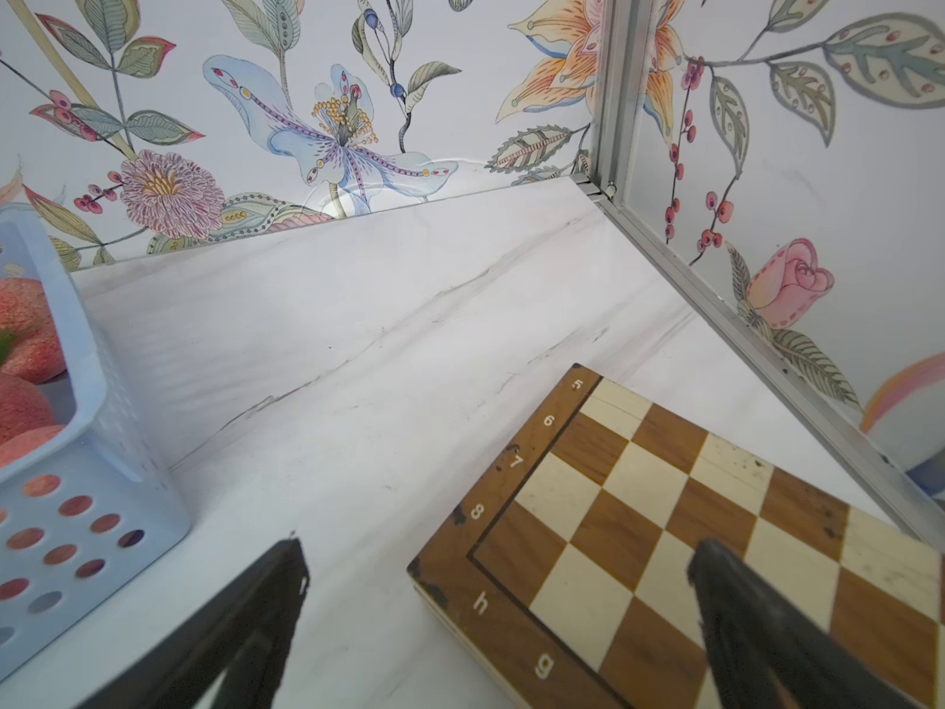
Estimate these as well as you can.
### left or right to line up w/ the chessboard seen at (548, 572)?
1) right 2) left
1) right

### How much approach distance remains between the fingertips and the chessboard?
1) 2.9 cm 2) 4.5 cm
1) 2.9 cm

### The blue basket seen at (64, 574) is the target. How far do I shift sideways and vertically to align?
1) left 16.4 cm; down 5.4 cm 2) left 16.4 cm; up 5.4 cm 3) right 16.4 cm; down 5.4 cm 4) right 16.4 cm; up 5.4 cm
1) left 16.4 cm; down 5.4 cm

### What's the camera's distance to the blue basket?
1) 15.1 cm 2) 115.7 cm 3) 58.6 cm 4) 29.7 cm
1) 15.1 cm

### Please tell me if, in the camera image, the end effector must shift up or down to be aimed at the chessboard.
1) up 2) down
2) down

